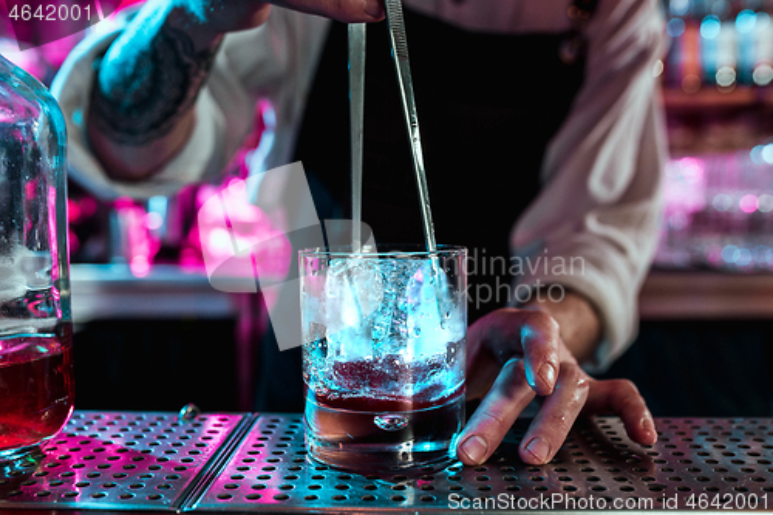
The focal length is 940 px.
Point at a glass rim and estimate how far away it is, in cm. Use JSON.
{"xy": [385, 251], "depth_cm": 50.4}
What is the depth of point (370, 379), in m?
0.447
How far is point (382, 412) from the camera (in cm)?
44.7
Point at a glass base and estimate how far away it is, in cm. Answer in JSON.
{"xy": [381, 460], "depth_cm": 45.7}
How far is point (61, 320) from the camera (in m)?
0.476
